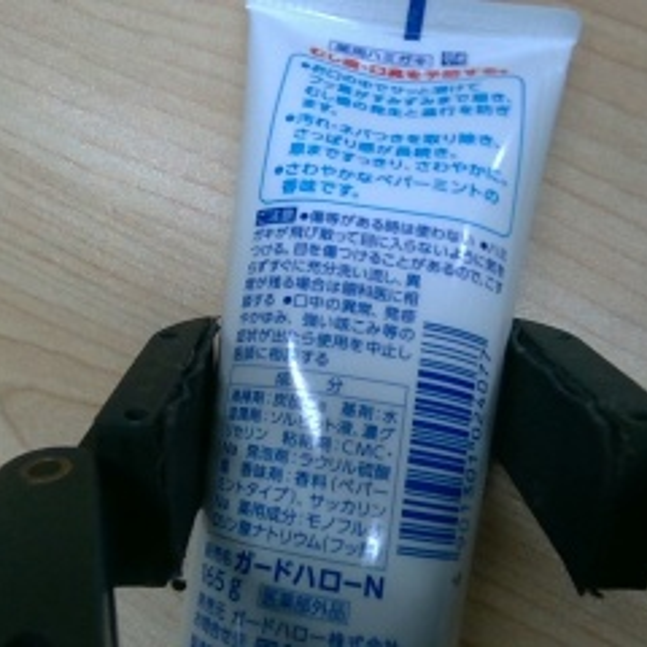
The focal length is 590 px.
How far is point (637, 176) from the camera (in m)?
0.110
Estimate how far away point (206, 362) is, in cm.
8.1
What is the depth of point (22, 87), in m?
0.122
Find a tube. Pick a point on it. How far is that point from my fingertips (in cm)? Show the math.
Where the fingertips would meet: at (352, 357), depth ≈ 11.2 cm
Tube: at (370, 324), depth ≈ 8.3 cm
Forward = object depth - fingertip depth = 8.3 - 11.2 = -2.9 cm
Right of the fingertips ≈ 0.0 cm
Down from the fingertips ≈ -0.6 cm
Distance = sqrt(forward^2 + right^2 + down^2) = sqrt((-2.9)^2 + 0.0^2 + (-0.6)^2) = 3.0 cm
